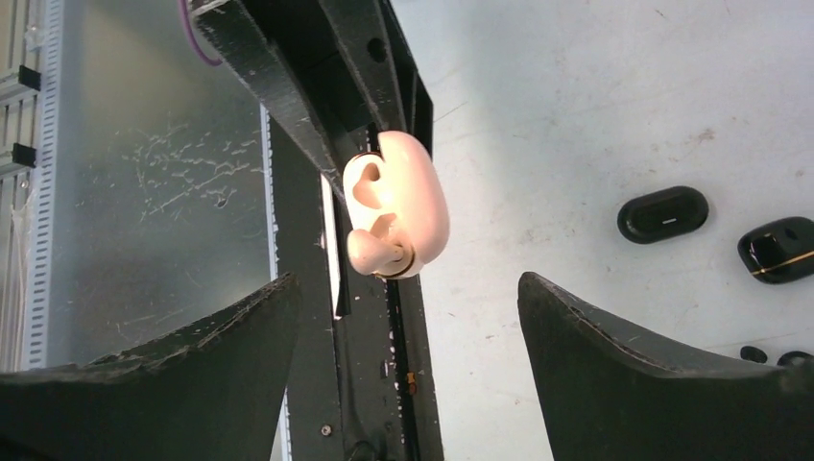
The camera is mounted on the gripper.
Still short of the half-seated earbud at pixel (x=394, y=194) after the jaws advance 4 cm straight ahead? (yes/no)

No

